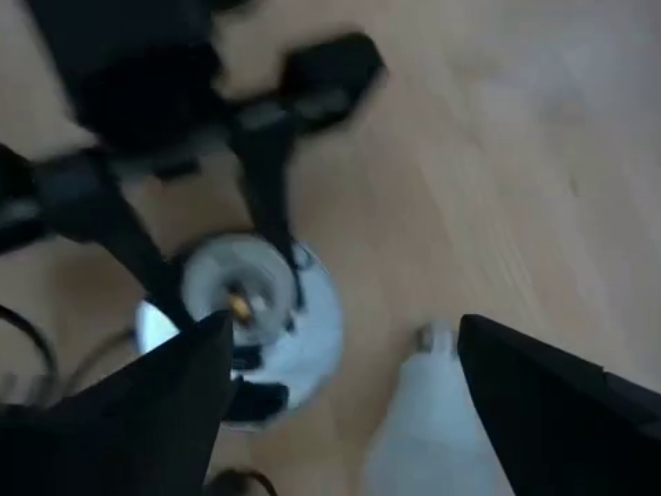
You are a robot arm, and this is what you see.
> With x increasing rightward in the image, would sorting the list [the socket at (244,310), the bulb at (423,400)] by ascending x leave it unchanged?
Yes.
> If this photo were flipped top to bottom, would the bulb at (423,400) appear to the right or left of the socket at (244,310)?
Right.
